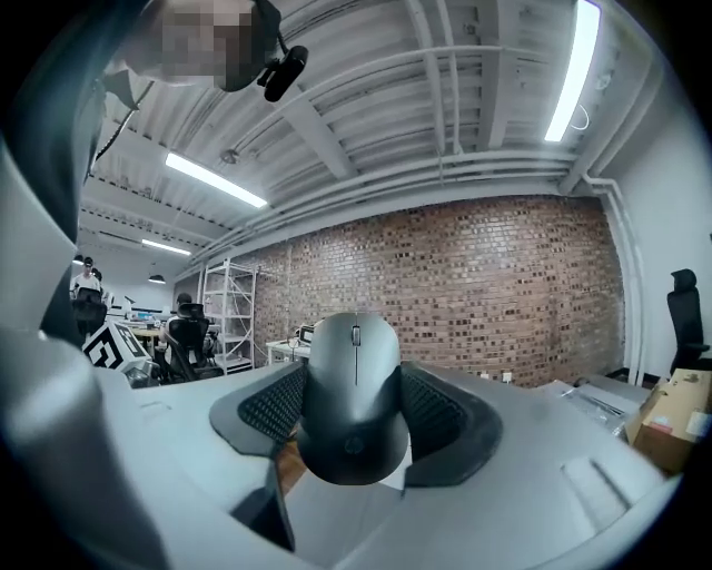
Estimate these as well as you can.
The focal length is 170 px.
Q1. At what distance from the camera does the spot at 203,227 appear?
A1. About 106.8 inches

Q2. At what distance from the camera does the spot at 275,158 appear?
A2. About 67.5 inches

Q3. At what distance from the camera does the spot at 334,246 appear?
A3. About 91.5 inches

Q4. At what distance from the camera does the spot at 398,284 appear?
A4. About 73.8 inches

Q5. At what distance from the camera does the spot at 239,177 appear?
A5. About 74.9 inches

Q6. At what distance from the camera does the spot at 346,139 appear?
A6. About 61.9 inches

